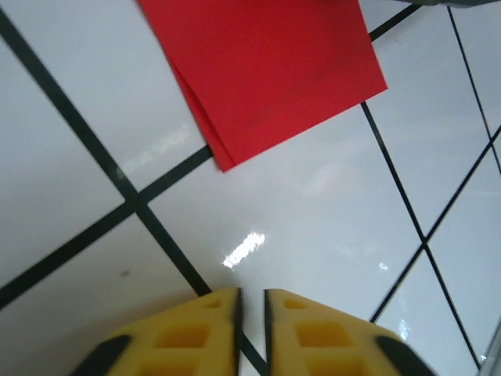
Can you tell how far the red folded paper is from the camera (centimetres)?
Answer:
10.3 centimetres
